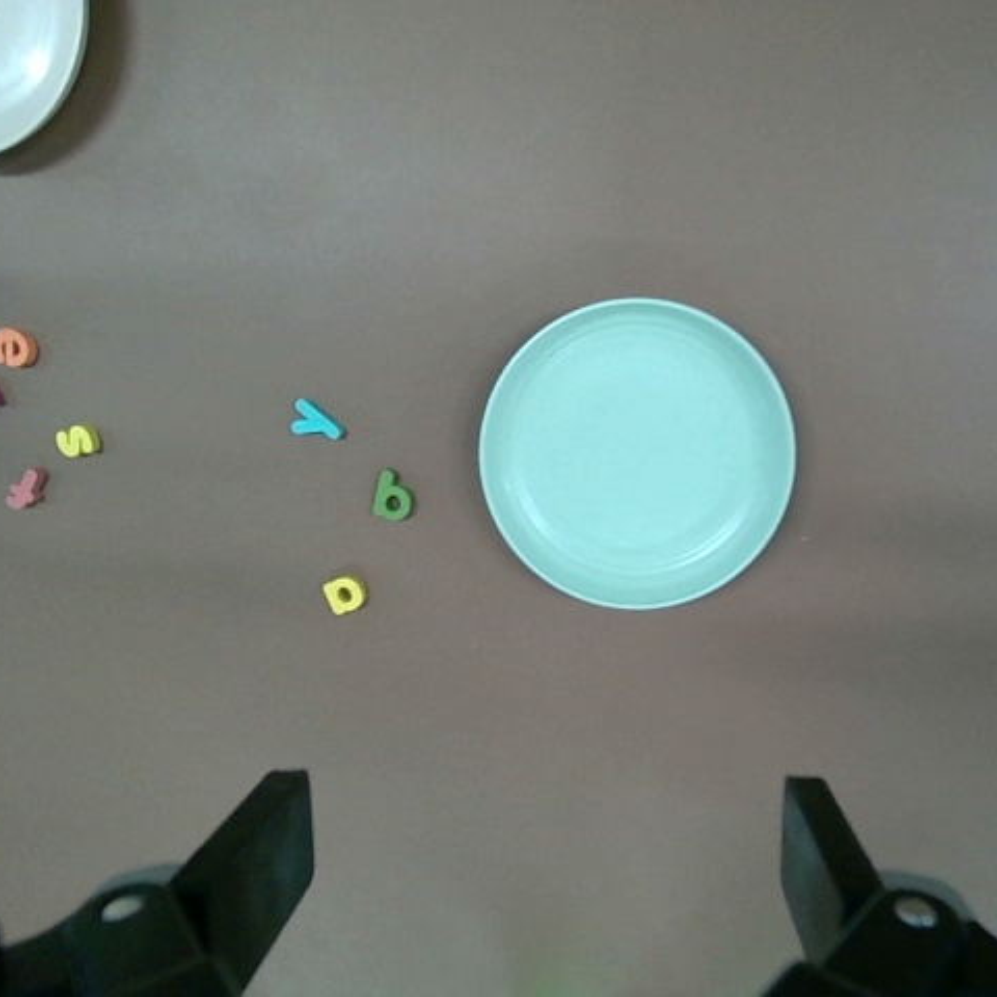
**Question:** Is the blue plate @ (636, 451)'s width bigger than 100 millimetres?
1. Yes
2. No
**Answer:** 1

